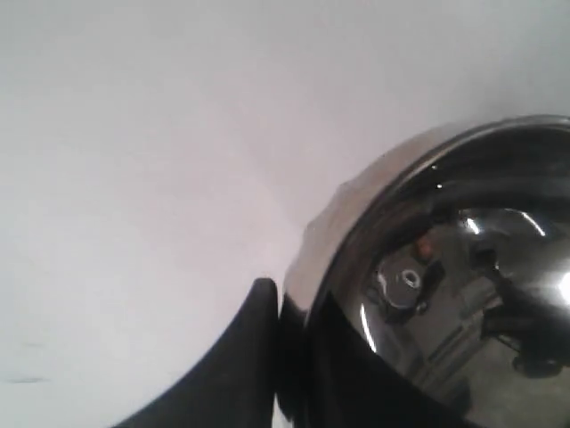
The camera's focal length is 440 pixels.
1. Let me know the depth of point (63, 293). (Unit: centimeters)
20.3 centimeters
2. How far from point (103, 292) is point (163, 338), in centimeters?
3.6 centimeters
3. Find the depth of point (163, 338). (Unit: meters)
0.213 meters
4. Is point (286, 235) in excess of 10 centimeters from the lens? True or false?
true
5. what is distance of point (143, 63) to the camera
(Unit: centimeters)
19.7 centimeters
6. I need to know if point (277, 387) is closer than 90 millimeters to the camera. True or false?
true
